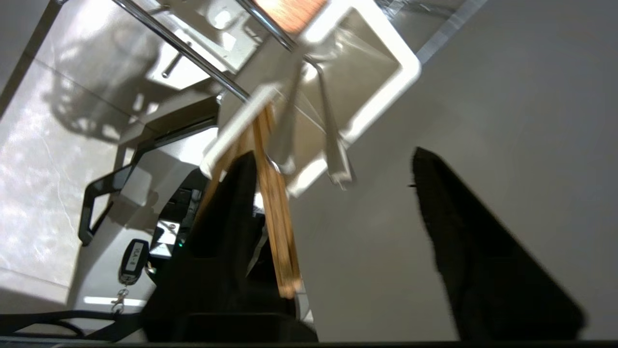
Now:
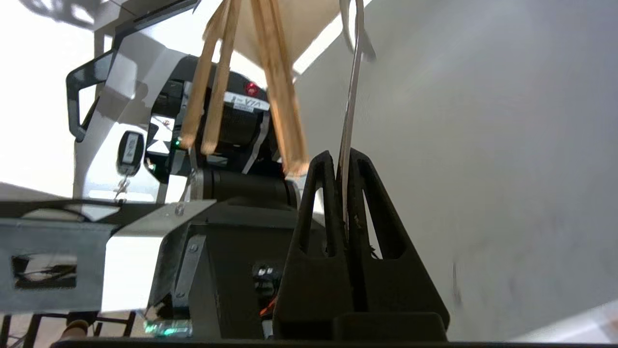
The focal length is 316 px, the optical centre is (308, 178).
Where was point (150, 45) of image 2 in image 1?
[166, 160]
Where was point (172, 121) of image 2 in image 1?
[177, 225]
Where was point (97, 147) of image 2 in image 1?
[102, 251]
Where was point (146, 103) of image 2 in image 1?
[155, 210]
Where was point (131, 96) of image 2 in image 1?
[142, 204]
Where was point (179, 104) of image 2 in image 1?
[186, 209]
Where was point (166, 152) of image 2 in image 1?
[168, 254]
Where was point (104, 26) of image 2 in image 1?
[127, 141]
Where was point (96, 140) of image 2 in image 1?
[102, 244]
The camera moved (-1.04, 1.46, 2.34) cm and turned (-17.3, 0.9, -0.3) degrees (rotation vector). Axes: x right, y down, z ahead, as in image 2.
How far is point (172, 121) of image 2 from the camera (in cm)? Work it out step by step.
In image 1: (177, 225)
Lens distortion: small
With the camera's turn undone = (177, 225) rotated by (17.3, -0.9, 0.3) degrees = (171, 128)
Disparity in y = 128 - 121 = 7 px, too small to triangulate
Depth by eye ~ 69.3 cm
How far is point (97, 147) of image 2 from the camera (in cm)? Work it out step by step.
In image 1: (102, 251)
Lens distortion: small
With the camera's turn undone = (102, 251) rotated by (17.3, -0.9, 0.3) degrees = (99, 153)
Disparity in y = 153 - 147 = 6 px, too small to triangulate
Depth by eye ~ 65.8 cm
